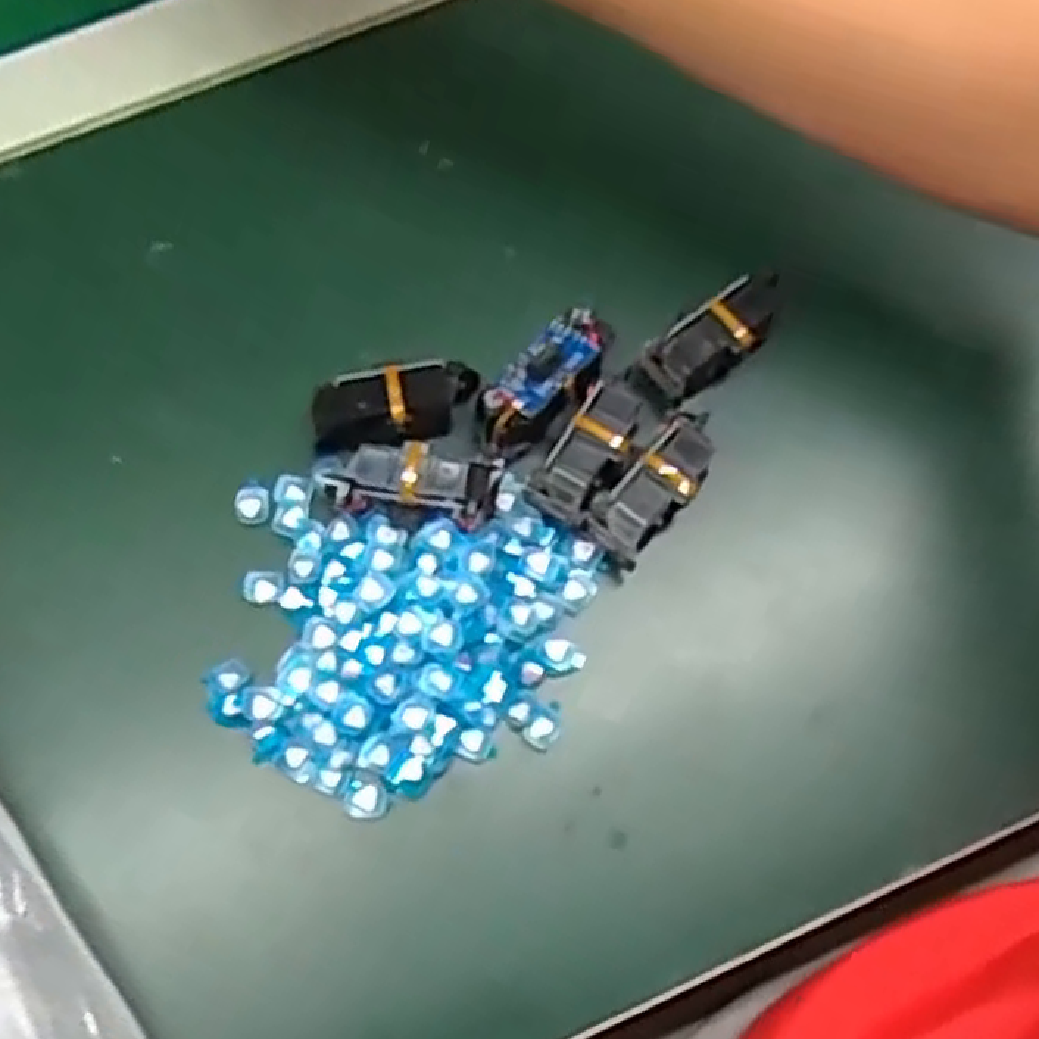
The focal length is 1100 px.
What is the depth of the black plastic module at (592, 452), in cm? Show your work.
Edges: (633, 391), (546, 514)
Physical span ≈ 4.8 cm
Span in the image = √((633 - 546)² + (514 - 391)²) = 151 px
Distance = focal length · physical span / span in the image = 1100 · 4.8 / 151 = 35.0 cm
